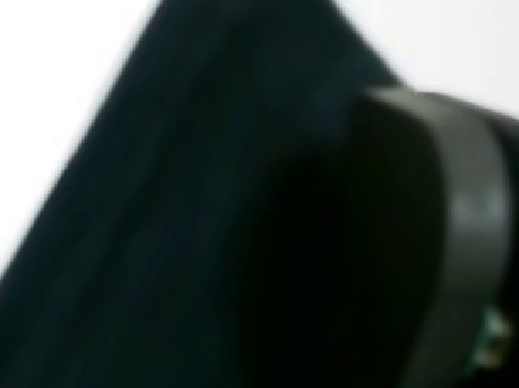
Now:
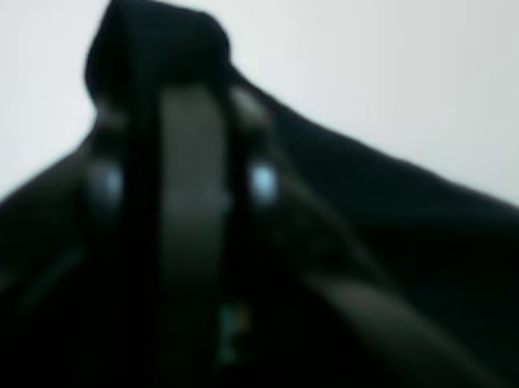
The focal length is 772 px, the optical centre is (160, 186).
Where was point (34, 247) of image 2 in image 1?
on the gripper
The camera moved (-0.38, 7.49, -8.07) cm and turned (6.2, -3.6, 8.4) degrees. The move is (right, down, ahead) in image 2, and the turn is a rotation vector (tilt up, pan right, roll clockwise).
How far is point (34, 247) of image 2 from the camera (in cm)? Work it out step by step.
In image 1: it moves with the camera, so can't triangulate
Depth ≈ 8.9 cm
